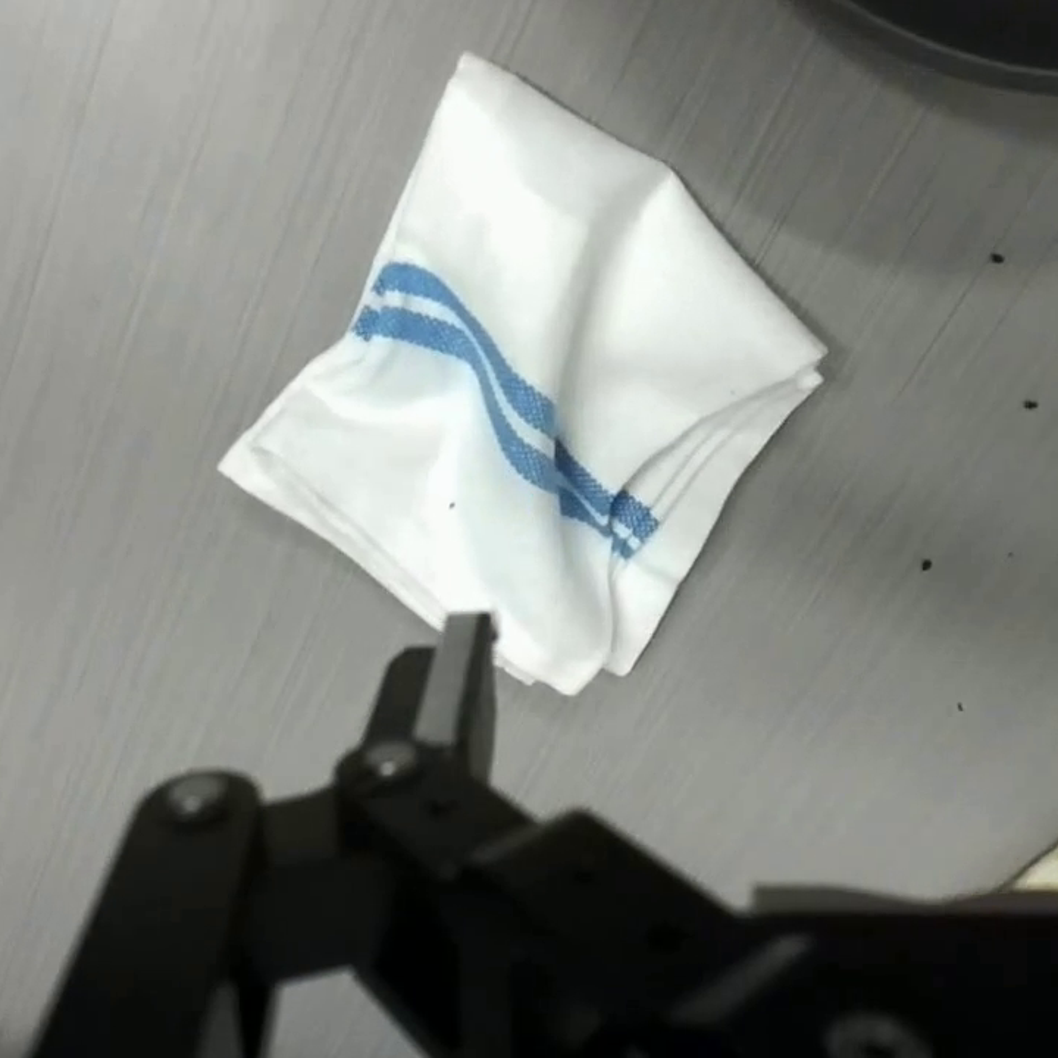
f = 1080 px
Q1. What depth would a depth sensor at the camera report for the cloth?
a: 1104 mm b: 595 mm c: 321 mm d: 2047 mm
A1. c

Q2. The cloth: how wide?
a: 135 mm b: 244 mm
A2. a

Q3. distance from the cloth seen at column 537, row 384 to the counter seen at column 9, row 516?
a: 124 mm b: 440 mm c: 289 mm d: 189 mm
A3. d

